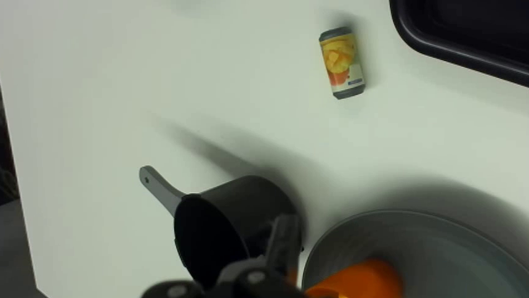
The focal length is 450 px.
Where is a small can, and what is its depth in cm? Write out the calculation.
Location: (338, 40)
Edges: (334, 28), (350, 95)
Size in pixels = √((350 - 334)² + (95 - 28)²) = 69 px
True size ≈ 5.3 cm
Depth = focal length × true size / size in pixels = 450 × 5.3 / 69 = 34.6 cm
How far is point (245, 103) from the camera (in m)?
0.45
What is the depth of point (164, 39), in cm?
48.1
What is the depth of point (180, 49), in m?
0.47
